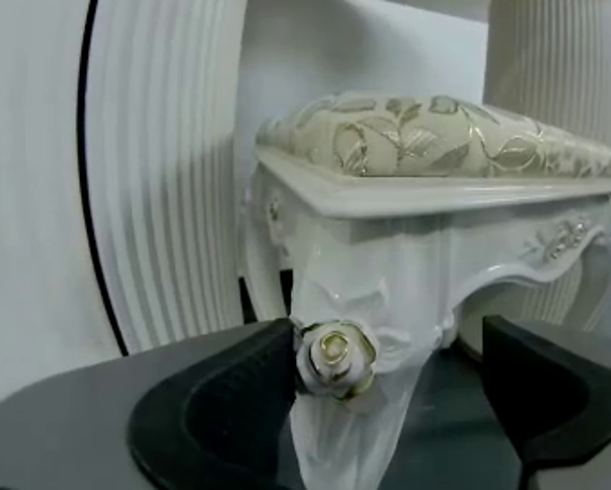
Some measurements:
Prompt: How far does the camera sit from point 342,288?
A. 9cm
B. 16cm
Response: A.

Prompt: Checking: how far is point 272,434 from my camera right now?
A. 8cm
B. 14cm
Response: A.

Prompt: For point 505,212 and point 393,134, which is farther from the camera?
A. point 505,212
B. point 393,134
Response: A.

